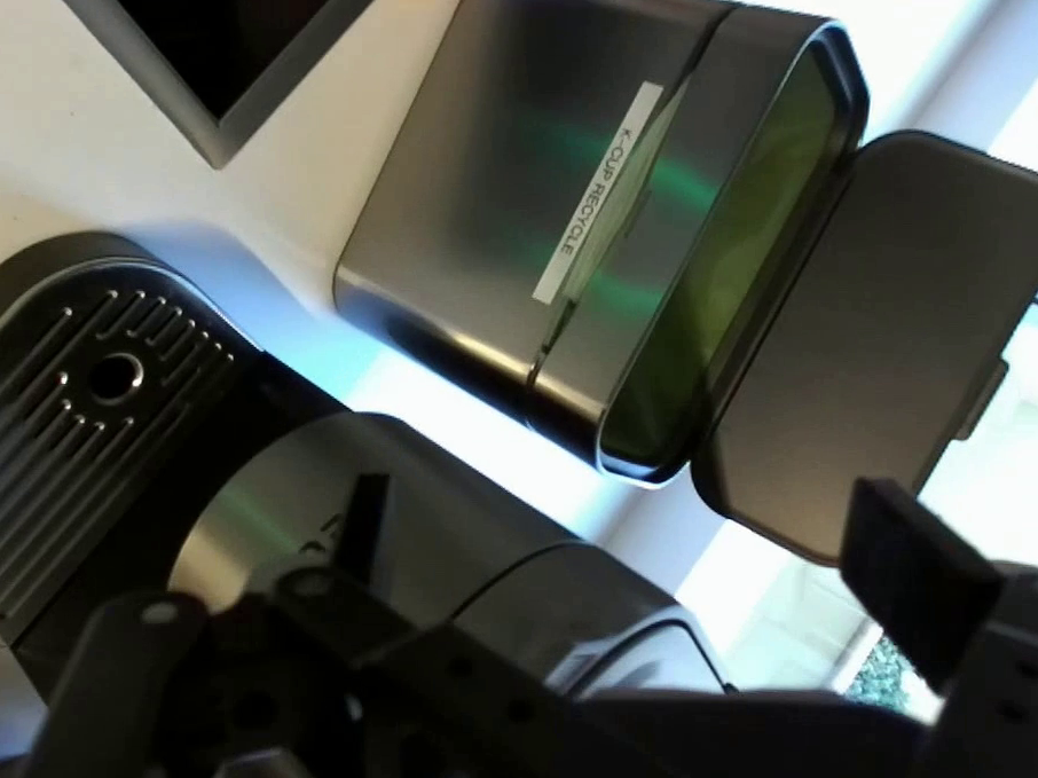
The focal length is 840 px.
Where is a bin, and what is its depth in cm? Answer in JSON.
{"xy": [889, 321], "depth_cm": 44.6}
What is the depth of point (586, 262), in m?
0.42
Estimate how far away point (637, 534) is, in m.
1.03
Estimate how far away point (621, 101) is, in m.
0.42
